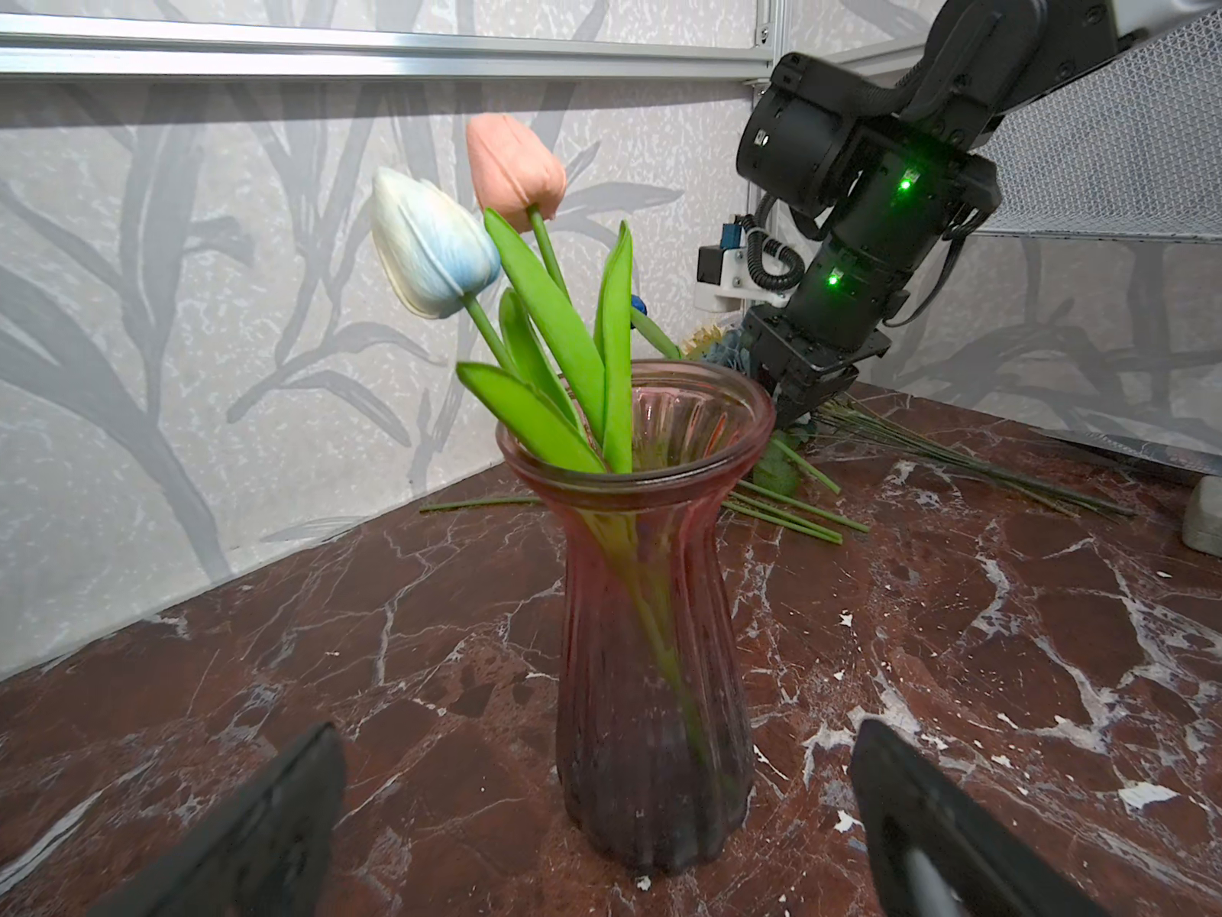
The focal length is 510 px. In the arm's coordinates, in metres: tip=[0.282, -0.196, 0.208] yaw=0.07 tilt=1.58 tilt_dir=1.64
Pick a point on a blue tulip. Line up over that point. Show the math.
Blue tulip: at (434, 246)
Going straight down, the gripper lands: below the picture
Error right in the picture ≈ -0.042 m
Error up in the picture ≈ 0.105 m
Picture right, in the arm's axes = (cos(yaw), sin(yaw)) = (cos(0.07), sin(0.07)) = (0.998, 0.070)
Picture up, in the arm's axes = (-sin(yaw), cos(yaw)) = (-0.070, 0.998)
Move = error right · picture right + error up · picture up = -0.042 · (0.998, 0.070) + 0.105 · (-0.070, 0.998) = (-0.049, 0.102) m
New position = tip + move = (0.282, -0.196) + (-0.049, 0.102) = (0.233, -0.094) m
Distance to move = √((-0.049)² + 0.102²) = 0.113 m
Lined up before moving (within 0.02 m)? 0.113 ≥ 0.02, so no
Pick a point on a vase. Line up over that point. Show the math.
Vase: at (653, 737)
Going straight down, the gripper lands: below the picture
Error right in the picture ≈ 0.014 m
Error up in the picture ≈ 0.082 m
Picture right, in the arm's axes = (cos(yaw), sin(yaw)) = (cos(0.07), sin(0.07)) = (0.998, 0.070)
Picture up, in the arm's axes = (-sin(yaw), cos(yaw)) = (-0.070, 0.998)
Move = error right · picture right + error up · picture up = 0.014 · (0.998, 0.070) + 0.082 · (-0.070, 0.998) = (0.008, 0.083) m
New position = tip + move = (0.282, -0.196) + (0.008, 0.083) = (0.290, -0.113) m
Distance to move = √(0.008² + 0.083²) = 0.083 m
Lined up before moving (within 0.02 m)? 0.083 ≥ 0.02, so no
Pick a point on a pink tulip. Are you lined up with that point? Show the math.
Pink tulip: at (520, 179)
Going straight down, the gripper lands: below the picture
Error right in the picture ≈ -0.018 m
Error up in the picture ≈ 0.144 m
Picture right, in the arm's axes = (cos(yaw), sin(yaw)) = (cos(0.07), sin(0.07)) = (0.998, 0.070)
Picture up, in the arm's axes = (-sin(yaw), cos(yaw)) = (-0.070, 0.998)
Move = error right · picture right + error up · picture up = -0.018 · (0.998, 0.070) + 0.144 · (-0.070, 0.998) = (-0.028, 0.142) m
New position = tip + move = (0.282, -0.196) + (-0.028, 0.142) = (0.254, -0.054) m
Distance to move = √((-0.028)² + 0.142²) = 0.145 m
Lined up (within 0.02 m)? 0.145 ≥ 0.02, so no
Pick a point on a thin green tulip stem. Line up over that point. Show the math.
Thin green tulip stem: at (551, 265)
Going straight down, the gripper lands: below the picture
Error right in the picture ≈ -0.011 m
Error up in the picture ≈ 0.147 m
Picture right, in the arm's axes = (cos(yaw), sin(yaw)) = (cos(0.07), sin(0.07)) = (0.998, 0.070)
Picture up, in the arm's axes = (-sin(yaw), cos(yaw)) = (-0.070, 0.998)
Move = error right · picture right + error up · picture up = -0.011 · (0.998, 0.070) + 0.147 · (-0.070, 0.998) = (-0.021, 0.146) m
New position = tip + move = (0.282, -0.196) + (-0.021, 0.146) = (0.261, -0.050) m
Distance to move = √((-0.021)² + 0.146²) = 0.148 m
Lined up before moving (within 0.02 m)? 0.148 ≥ 0.02, so no
